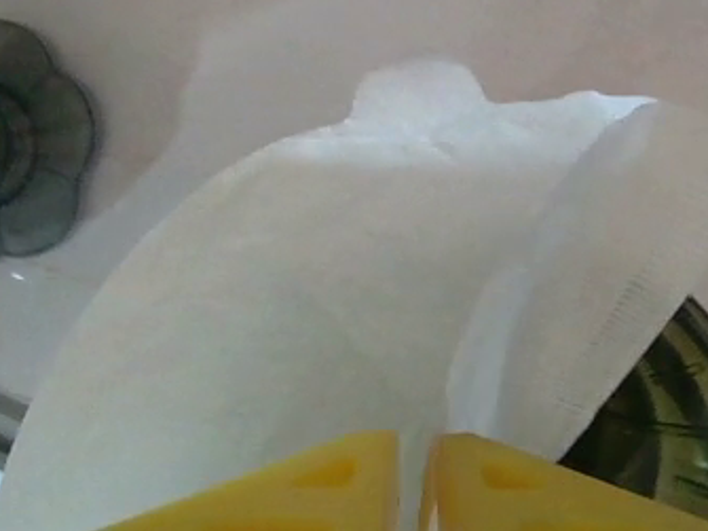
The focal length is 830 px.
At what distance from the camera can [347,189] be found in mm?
138

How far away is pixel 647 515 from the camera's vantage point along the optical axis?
0.237 feet

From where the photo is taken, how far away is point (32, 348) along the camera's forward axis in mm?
343

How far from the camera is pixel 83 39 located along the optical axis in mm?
320

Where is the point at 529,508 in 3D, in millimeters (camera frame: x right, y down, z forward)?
(15, 21, 74)

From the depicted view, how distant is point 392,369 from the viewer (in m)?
0.13

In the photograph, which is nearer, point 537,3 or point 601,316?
point 601,316

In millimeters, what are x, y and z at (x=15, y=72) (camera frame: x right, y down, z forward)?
(-128, -73, 317)

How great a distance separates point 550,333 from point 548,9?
0.19 metres

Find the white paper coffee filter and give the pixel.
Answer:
[265, 303]

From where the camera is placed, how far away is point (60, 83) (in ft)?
1.03

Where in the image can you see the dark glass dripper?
(698,411)

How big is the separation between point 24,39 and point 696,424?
279mm

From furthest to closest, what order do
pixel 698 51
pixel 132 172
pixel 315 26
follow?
pixel 132 172, pixel 315 26, pixel 698 51

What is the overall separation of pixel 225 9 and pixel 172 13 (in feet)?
0.07

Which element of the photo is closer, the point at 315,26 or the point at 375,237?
the point at 375,237

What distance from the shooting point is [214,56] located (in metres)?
0.31

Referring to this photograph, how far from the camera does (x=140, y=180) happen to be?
1.063 ft

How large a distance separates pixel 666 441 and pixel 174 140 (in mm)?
224
